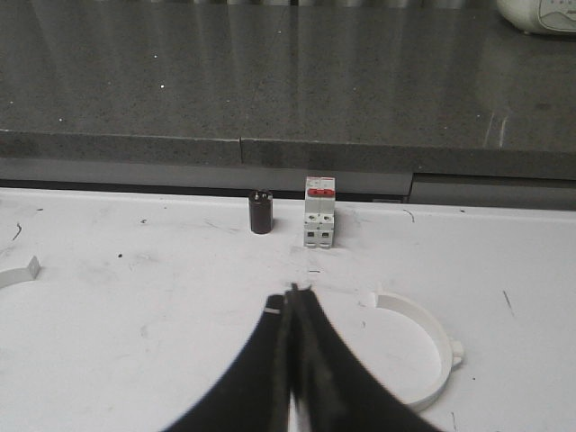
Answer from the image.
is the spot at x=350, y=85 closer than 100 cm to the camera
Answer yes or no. Yes
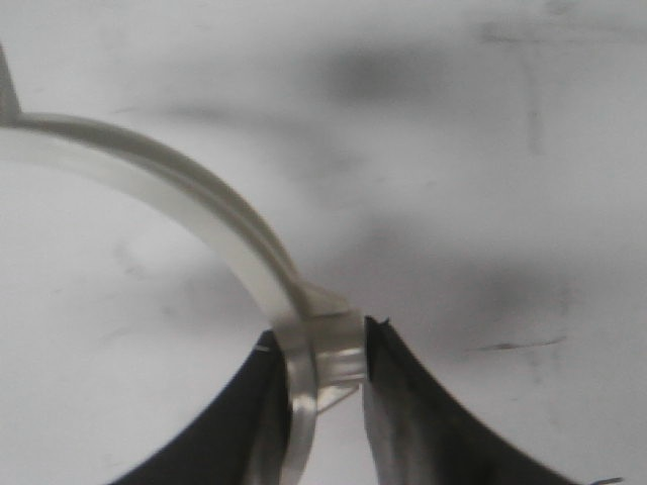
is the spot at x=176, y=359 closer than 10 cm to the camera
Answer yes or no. No
